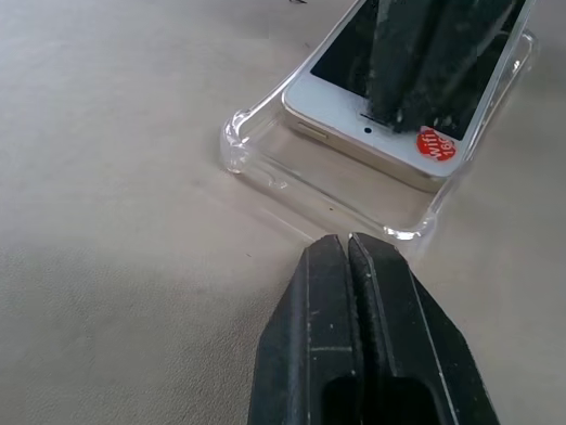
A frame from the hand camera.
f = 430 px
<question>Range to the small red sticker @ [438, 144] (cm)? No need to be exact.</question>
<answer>I'd say 11 centimeters.</answer>
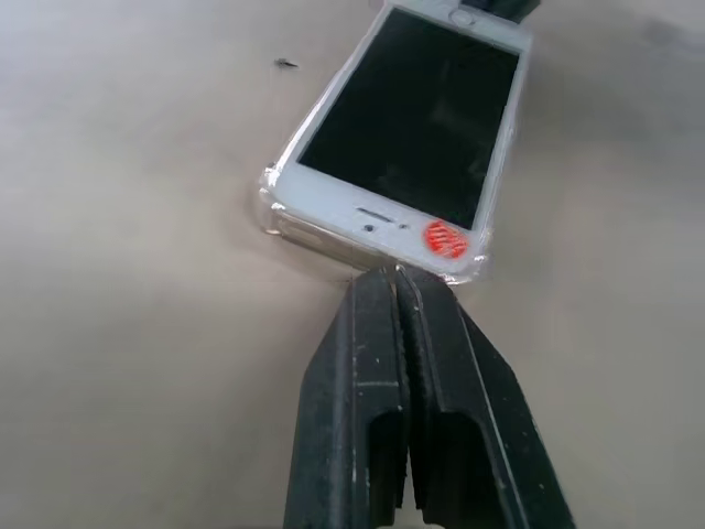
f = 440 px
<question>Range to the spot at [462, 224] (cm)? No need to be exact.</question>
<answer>I'd say 11 centimeters.</answer>
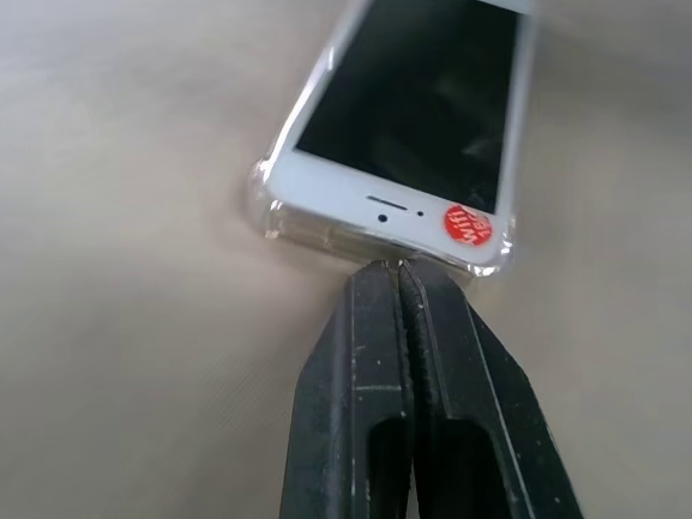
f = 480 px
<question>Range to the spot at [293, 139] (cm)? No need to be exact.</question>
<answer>I'd say 11 centimeters.</answer>
